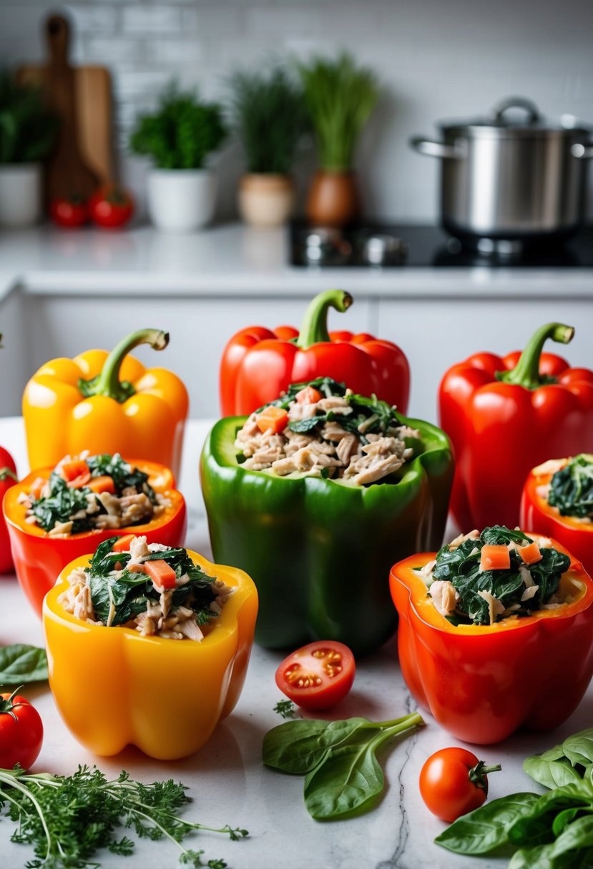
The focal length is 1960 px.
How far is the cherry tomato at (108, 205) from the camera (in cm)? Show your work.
Edge pixels: (88, 207), (134, 207)
Actual size ≈ 4.6 cm
Apparent size = 134 − 88 = 46 px
Distance = focal length × actual size ÷ apparent size = 1960 × 4.6 ÷ 46 = 196.0 cm
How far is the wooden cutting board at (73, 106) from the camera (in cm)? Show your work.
Edge pixels: (50, 15), (89, 196)
Actual size ≈ 19.2 cm
Apparent size = √((89 − 50)² + (196 − 15)²) = 185 px
Distance = focal length × actual size ÷ apparent size = 1960 × 19.2 ÷ 185 = 203.4 cm
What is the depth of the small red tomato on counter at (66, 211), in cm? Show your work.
Edge pixels: (49, 214), (88, 214)
Actual size ≈ 4.0 cm
Apparent size = 88 − 49 = 39 px
Distance = focal length × actual size ÷ apparent size = 1960 × 4.0 ÷ 39 = 201.0 cm
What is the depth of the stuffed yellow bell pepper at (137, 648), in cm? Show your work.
Edge pixels: (156, 543), (156, 758)
Actual size ≈ 9.3 cm
Apparent size = 758 − 543 = 215 px
Distance = focal length × actual size ÷ apparent size = 1960 × 9.3 ÷ 215 = 84.8 cm
